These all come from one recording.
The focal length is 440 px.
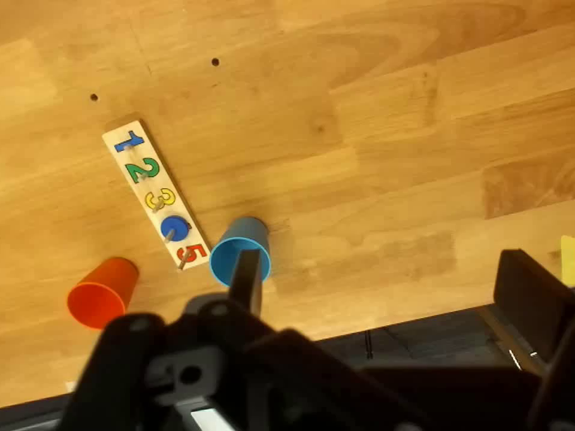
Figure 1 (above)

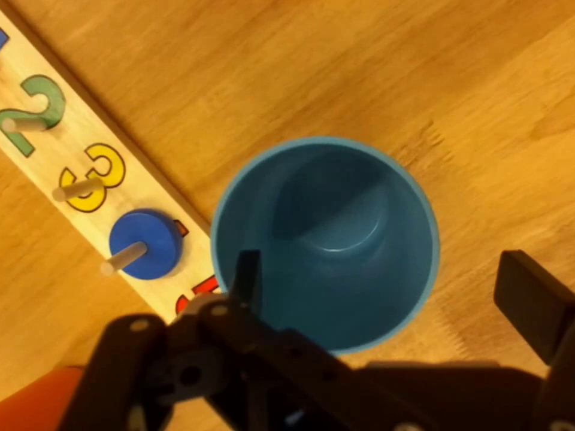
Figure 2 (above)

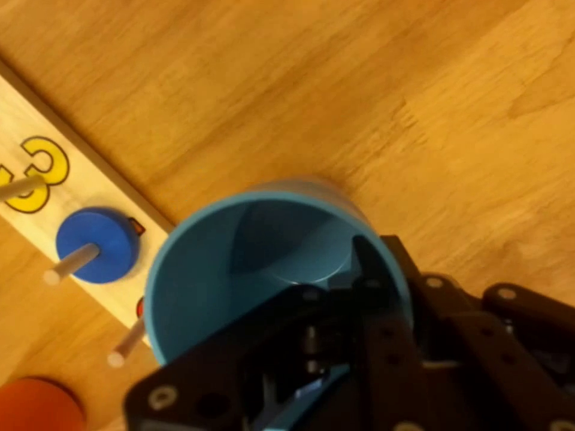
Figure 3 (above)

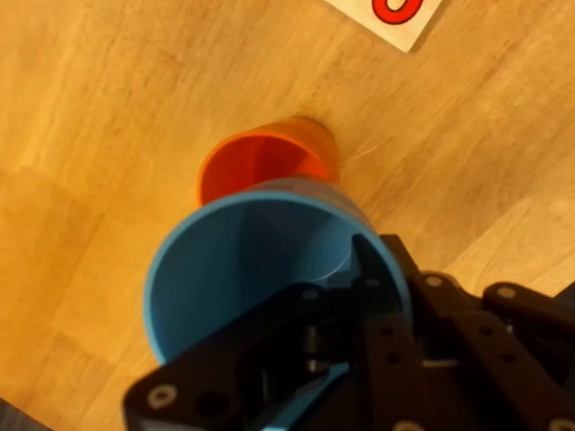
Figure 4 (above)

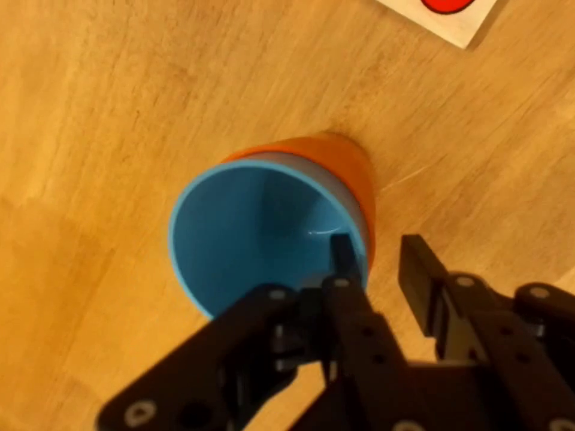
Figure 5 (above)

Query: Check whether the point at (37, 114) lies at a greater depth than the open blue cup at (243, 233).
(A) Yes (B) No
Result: A
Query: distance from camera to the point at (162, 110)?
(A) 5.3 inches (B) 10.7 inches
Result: B
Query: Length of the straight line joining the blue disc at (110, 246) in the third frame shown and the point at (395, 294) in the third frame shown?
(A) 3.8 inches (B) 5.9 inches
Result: B
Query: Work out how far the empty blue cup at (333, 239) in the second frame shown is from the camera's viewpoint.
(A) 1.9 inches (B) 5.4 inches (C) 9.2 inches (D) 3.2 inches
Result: C
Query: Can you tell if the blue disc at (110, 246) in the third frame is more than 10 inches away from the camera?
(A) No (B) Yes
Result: A
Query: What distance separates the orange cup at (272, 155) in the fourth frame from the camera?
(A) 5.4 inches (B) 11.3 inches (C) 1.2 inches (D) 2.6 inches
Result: B
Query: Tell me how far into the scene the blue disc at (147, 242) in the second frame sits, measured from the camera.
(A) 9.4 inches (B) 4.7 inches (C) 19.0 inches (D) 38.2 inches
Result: A
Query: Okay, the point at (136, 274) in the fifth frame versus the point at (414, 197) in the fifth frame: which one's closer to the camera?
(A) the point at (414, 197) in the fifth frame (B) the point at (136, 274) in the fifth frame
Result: A
